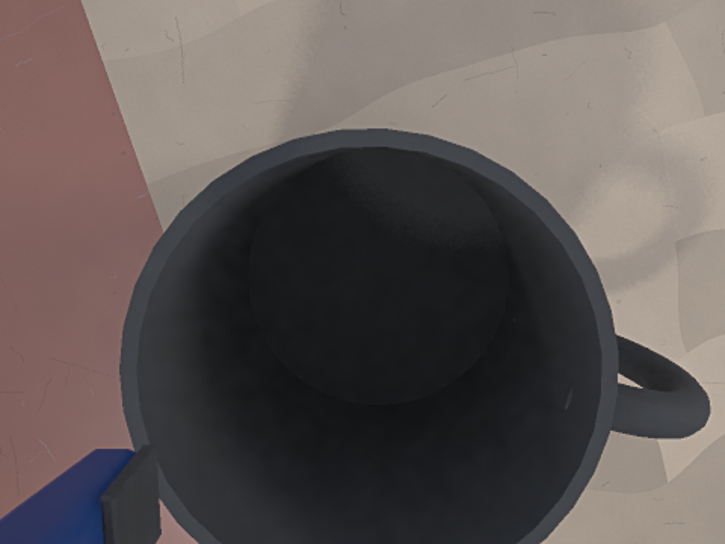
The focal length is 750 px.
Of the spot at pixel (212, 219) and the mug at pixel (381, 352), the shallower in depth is the spot at pixel (212, 219).
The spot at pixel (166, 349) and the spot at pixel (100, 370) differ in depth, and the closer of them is the spot at pixel (166, 349).
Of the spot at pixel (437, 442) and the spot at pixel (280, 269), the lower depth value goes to the spot at pixel (437, 442).
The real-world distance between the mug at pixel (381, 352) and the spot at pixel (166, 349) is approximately 0.100 metres.
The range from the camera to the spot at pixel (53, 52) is 0.233 metres.
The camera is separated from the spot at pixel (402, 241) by 0.235 metres.
